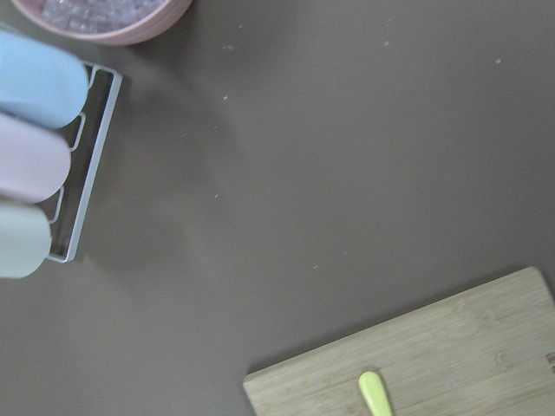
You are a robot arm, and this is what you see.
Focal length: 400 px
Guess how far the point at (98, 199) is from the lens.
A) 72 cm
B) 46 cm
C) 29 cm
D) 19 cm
B)
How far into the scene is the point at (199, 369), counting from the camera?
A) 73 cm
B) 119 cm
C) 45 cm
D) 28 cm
C)
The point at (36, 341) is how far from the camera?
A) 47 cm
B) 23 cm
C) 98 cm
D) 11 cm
A)
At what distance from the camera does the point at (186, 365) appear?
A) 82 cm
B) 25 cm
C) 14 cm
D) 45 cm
D)
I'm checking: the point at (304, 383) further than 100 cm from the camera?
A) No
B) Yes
A)
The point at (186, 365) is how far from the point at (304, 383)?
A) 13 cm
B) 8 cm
A)
